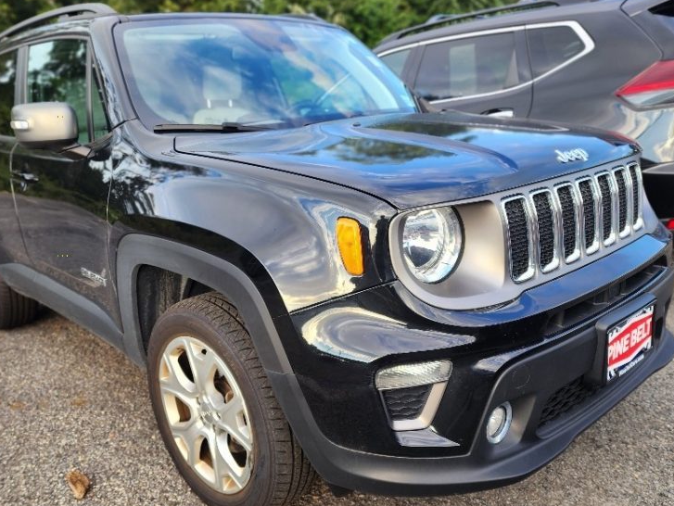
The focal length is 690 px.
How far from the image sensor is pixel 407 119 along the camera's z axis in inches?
114

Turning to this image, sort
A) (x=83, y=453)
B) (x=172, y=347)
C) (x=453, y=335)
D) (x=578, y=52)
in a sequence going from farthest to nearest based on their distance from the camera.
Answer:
(x=578, y=52) → (x=83, y=453) → (x=172, y=347) → (x=453, y=335)

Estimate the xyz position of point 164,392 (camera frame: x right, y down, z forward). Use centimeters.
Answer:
(-62, 51, 246)

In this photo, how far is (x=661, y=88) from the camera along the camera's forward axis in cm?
392

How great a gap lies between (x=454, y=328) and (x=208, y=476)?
43.6 inches

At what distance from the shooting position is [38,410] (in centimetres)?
324

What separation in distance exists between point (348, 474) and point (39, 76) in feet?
8.84

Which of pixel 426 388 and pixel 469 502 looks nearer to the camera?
pixel 426 388

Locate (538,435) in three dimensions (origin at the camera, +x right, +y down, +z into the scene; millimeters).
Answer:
(591, 536, 2023)

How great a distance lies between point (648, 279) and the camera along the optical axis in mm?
2436

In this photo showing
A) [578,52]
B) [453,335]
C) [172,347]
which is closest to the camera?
[453,335]

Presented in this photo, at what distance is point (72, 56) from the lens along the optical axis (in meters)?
3.15

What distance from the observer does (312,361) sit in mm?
1869

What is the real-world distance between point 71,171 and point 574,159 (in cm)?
199

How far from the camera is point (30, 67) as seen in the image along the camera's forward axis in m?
3.58

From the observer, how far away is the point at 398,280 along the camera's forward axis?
1835 mm

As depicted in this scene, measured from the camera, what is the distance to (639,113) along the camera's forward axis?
157 inches

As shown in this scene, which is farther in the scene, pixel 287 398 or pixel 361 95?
pixel 361 95

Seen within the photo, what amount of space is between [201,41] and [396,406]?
1958 millimetres

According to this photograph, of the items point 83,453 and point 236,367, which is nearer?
point 236,367

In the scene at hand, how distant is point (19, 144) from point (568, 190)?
2.68 meters

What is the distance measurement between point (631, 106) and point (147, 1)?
20100 millimetres

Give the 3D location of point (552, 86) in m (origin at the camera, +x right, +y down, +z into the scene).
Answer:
(1.40, -1.09, 4.54)
